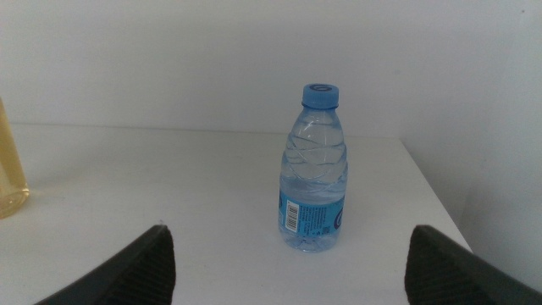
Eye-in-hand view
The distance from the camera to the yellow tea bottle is 0.431 meters.
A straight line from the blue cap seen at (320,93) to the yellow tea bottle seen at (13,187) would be 0.357 meters long.
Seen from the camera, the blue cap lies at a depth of 0.327 meters.
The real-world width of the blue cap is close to 0.030 meters.
